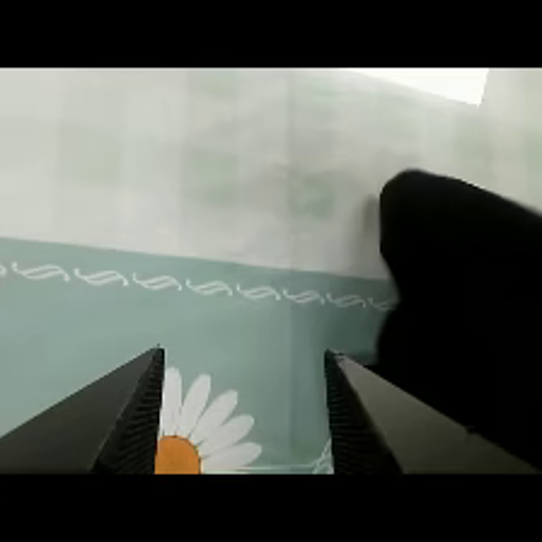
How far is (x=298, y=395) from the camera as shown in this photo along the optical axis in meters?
0.388

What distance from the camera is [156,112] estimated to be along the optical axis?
1.257 ft

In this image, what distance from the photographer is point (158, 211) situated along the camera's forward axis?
37.1 centimetres

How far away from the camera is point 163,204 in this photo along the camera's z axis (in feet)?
1.225

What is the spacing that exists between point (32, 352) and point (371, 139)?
29.0 centimetres

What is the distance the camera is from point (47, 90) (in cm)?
35.6

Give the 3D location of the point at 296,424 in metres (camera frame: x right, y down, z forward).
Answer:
(0.029, 0.095, 0.384)

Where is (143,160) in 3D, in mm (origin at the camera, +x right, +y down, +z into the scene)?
(-70, -77, 373)

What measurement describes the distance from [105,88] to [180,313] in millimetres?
152

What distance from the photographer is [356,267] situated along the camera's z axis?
425mm

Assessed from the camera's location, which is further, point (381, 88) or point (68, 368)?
point (381, 88)

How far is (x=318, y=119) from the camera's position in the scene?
43.4cm

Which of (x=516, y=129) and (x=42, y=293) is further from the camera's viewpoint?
(x=516, y=129)

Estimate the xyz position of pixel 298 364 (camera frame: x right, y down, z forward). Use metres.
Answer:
(0.031, 0.057, 0.392)

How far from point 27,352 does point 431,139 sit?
34.8 centimetres

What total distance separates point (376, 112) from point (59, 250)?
10.49 inches

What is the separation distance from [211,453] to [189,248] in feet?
0.426

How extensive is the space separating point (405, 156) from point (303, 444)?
0.779 ft

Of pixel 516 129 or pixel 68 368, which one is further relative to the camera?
pixel 516 129

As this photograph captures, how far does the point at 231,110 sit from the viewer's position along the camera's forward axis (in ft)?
1.331

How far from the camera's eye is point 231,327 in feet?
1.239
